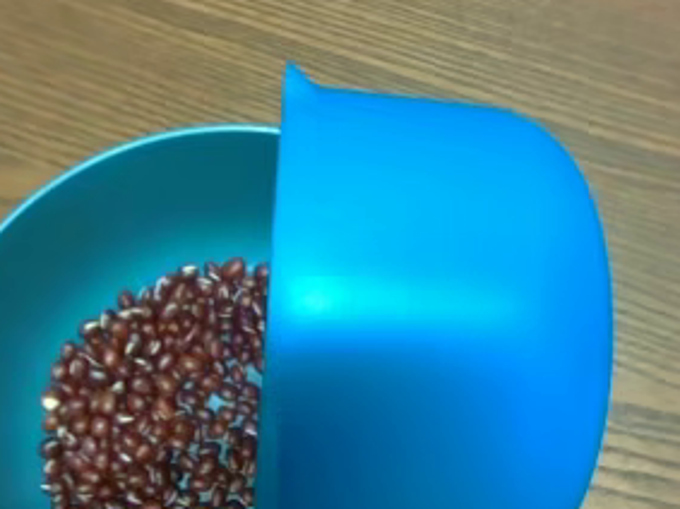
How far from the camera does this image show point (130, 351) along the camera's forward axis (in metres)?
0.244

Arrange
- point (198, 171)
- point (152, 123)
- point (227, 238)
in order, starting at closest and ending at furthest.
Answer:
point (198, 171), point (227, 238), point (152, 123)

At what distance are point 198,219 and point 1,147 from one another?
12.3cm

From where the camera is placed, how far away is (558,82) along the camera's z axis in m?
0.346

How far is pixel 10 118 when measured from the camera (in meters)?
0.324

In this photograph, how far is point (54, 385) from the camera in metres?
0.241

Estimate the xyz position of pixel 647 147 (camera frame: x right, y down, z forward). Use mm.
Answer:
(126, -43, 339)

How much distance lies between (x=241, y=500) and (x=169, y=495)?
0.023 meters

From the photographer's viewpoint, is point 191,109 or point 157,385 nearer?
point 157,385

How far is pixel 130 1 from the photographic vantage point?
13.57 inches

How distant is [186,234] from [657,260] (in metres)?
0.191

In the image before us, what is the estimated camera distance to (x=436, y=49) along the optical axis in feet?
1.138

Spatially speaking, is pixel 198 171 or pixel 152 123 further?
pixel 152 123

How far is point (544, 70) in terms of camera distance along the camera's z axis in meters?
0.347

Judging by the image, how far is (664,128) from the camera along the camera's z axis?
0.342 metres

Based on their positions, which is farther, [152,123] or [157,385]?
[152,123]

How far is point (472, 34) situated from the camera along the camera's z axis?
0.350 metres

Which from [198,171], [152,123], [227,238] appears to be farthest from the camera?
[152,123]

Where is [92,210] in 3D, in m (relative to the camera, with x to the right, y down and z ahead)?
(-0.072, -0.013, 0.224)

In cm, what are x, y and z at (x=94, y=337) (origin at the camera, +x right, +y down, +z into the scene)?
(-7.9, 2.7, 24.4)

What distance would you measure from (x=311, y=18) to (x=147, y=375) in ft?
0.598

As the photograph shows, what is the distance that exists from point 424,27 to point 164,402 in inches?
7.96

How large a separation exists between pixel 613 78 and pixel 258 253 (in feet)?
0.603
